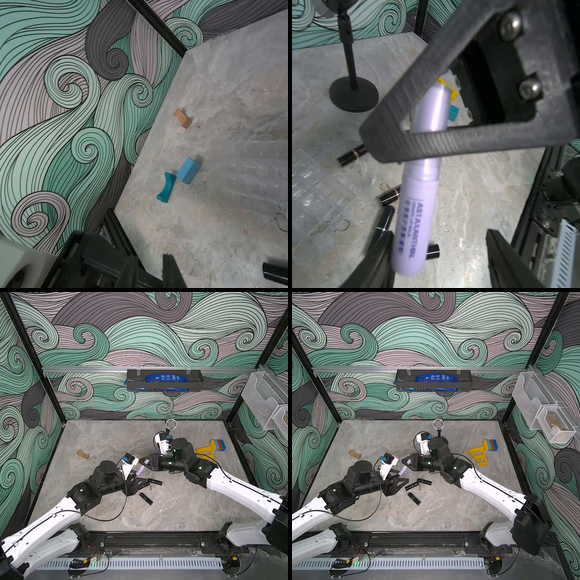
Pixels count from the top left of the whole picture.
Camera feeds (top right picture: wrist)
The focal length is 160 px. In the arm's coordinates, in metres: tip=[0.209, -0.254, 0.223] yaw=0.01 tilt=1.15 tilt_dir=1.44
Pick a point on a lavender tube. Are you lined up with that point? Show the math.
Lavender tube: at (413, 224)
Where the gripper would land if lowered straight down: (402, 266)
Offset right in the picture ≈ -0.021 m, after correcting for the viewing angle (in raw pixels, the point is right of the landing spot)
Offset up in the picture ≈ -0.001 m
Picture right, in the arm's axes = (cos(yaw), sin(yaw)) = (cos(0.01), sin(0.01)) = (1.000, 0.010)
Picture up, in the arm's axes = (-sin(yaw), cos(yaw)) = (-0.010, 1.000)
Move = offset right × picture right + offset up × picture up = -0.021 × (1.000, 0.010) + (-0.001) × (-0.010, 1.000) = (-0.021, -0.001) m
Target = tip + move = (0.209, -0.254) + (-0.021, -0.001) = (0.188, -0.255) m
Length of the move = √((-0.021)² + (-0.001)²) = 0.021 m
Lined up (within 0.02 m)? 0.021 ≥ 0.02, so no
